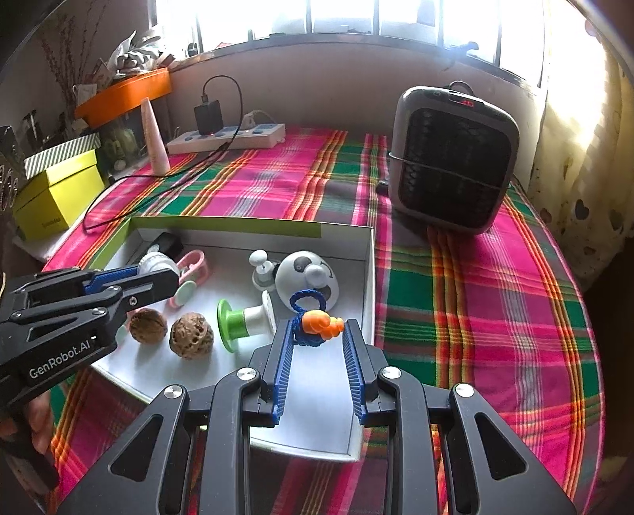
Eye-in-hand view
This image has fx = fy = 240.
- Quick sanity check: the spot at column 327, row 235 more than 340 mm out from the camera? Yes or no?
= no
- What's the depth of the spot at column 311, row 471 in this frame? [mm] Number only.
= 96
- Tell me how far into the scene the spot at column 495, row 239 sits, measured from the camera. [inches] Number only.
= 8.4
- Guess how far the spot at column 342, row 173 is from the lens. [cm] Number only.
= 29.8
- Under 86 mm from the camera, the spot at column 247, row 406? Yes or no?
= yes
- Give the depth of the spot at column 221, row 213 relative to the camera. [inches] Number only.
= 9.6
